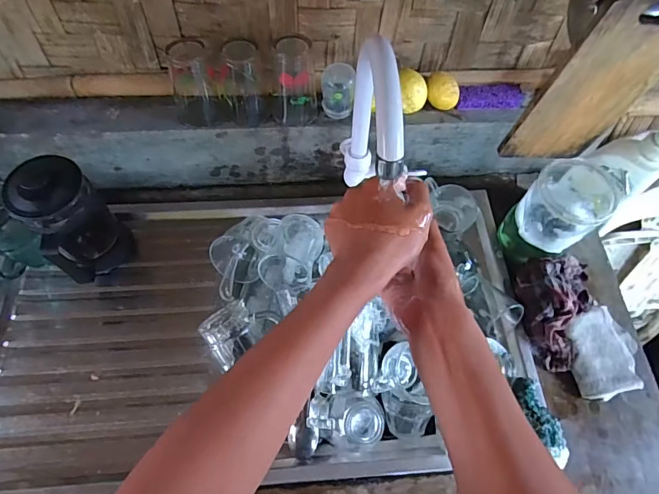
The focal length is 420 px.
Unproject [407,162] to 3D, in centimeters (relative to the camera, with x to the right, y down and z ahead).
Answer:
(12.6, -13.8, 69.1)

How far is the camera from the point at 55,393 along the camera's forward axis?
543mm

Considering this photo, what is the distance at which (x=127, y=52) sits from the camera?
58.0cm

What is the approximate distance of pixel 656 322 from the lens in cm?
104.2

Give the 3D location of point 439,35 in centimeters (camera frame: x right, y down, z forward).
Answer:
(15.3, -29.3, 59.0)

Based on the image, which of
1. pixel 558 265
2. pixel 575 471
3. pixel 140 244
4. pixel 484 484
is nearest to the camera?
pixel 484 484

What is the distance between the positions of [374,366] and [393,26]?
0.45m

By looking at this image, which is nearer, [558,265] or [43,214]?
[43,214]

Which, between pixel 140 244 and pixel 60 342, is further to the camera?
pixel 140 244

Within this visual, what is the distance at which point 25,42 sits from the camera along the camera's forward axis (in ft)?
1.81

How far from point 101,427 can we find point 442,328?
0.44 m

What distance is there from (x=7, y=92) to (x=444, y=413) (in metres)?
0.71

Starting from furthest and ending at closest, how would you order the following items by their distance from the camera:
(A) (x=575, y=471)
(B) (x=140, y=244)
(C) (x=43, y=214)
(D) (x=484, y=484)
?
(B) (x=140, y=244) → (A) (x=575, y=471) → (C) (x=43, y=214) → (D) (x=484, y=484)

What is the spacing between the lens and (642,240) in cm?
79.7

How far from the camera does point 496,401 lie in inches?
12.92

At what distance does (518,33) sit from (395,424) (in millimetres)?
556

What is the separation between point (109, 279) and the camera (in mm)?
643

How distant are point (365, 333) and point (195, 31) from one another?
0.46 meters

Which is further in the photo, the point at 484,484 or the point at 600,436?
the point at 600,436

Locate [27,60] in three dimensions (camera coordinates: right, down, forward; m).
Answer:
(-0.405, -0.250, 0.570)

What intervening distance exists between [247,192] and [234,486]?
1.591ft

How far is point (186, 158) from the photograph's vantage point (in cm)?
64.0

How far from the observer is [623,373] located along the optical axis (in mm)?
564
